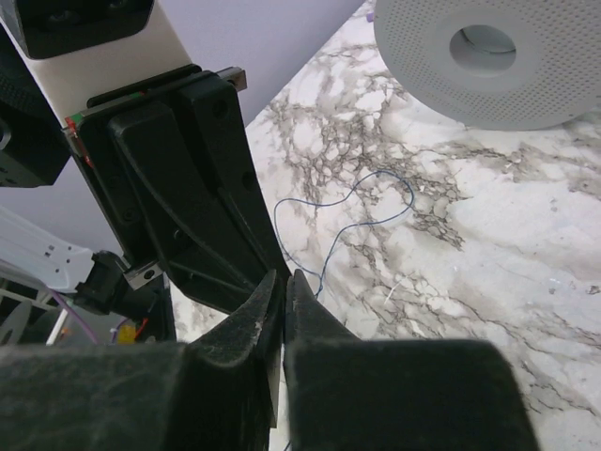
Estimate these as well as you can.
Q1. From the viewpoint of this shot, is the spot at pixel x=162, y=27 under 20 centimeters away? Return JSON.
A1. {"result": true}

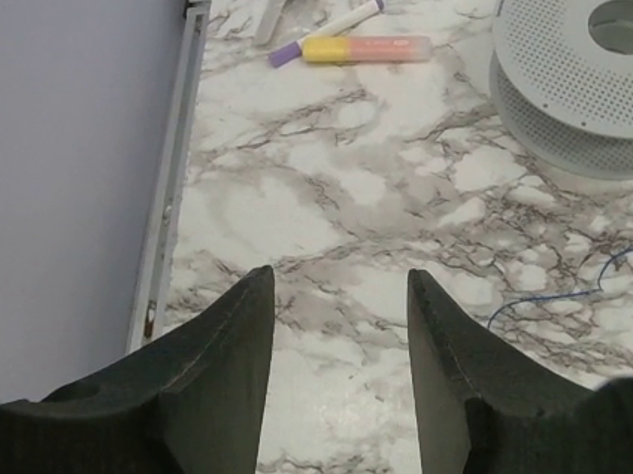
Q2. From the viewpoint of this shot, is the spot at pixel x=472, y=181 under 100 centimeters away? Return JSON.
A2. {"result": true}

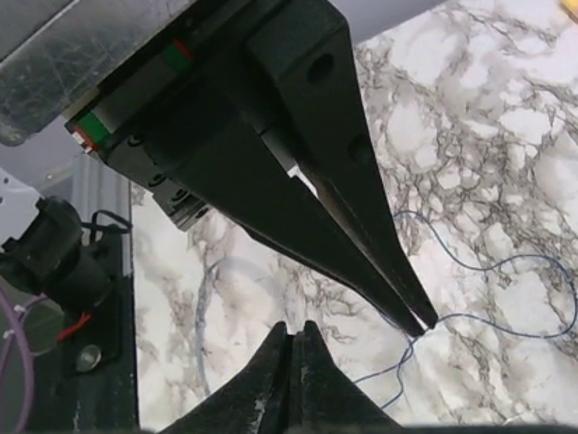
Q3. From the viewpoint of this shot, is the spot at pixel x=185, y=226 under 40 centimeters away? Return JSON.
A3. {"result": true}

